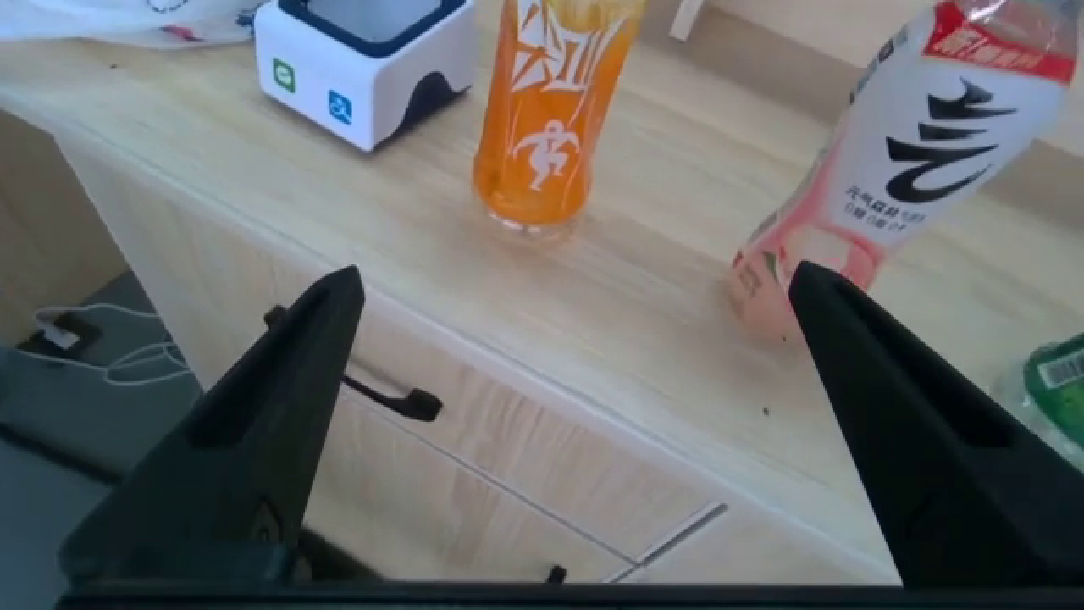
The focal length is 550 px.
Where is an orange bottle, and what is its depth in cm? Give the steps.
Location: (551, 102)
Edges: (489, 96), (605, 118)
Apparent span = sqrt((605 - 489)^2 + (118 - 96)^2) = 118 px
Real span: about 5.9 cm
Distance = focal length * real span / apparent span = 550 * 5.9 / 118 = 27.5 cm
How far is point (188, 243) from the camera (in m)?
0.359
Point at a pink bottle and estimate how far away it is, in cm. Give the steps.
Location: (881, 170)
Edges: (850, 93), (952, 203)
Apparent span = sqrt((952 - 850)^2 + (203 - 93)^2) = 150 px
Real span: about 6.3 cm
Distance = focal length * real span / apparent span = 550 * 6.3 / 150 = 23.1 cm
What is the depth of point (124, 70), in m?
0.364
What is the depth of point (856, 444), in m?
0.099
